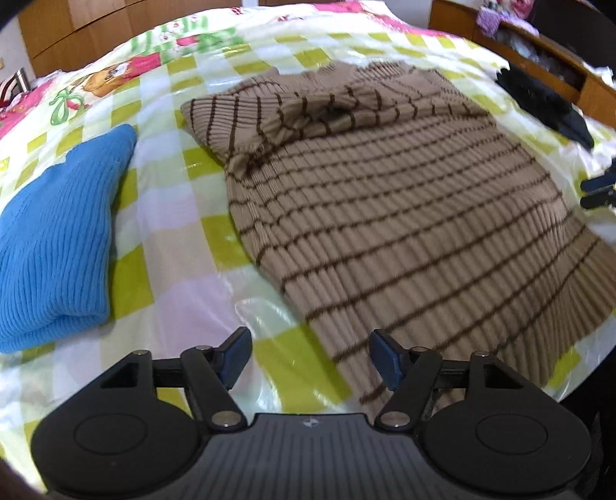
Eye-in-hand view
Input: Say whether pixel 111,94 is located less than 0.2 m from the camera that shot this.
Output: no
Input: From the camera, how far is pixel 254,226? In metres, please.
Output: 0.204
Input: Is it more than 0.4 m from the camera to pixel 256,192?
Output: no
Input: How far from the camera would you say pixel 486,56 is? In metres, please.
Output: 0.540
